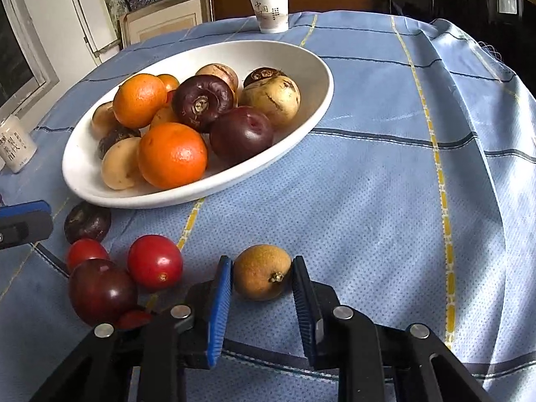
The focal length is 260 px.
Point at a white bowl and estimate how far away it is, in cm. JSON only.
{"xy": [303, 59], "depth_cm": 22.9}
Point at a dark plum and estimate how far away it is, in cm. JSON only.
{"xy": [102, 290], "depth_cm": 10.4}
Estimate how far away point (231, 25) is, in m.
0.48
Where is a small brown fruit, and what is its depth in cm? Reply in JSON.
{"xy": [262, 272], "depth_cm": 11.0}
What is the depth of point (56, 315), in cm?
12.8
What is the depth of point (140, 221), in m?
0.17
